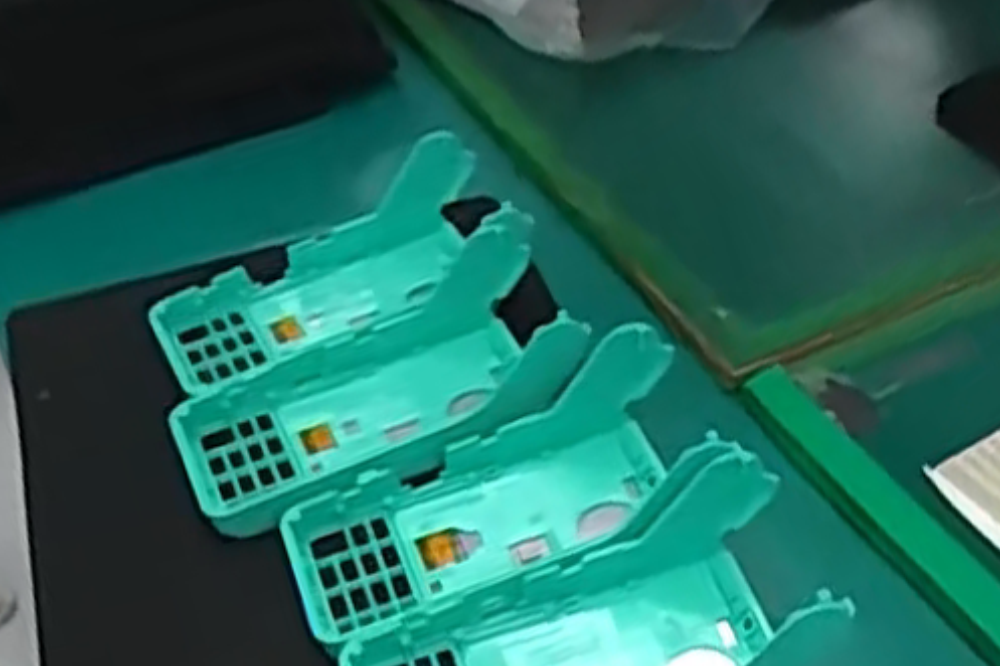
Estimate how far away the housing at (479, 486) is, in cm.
53.2
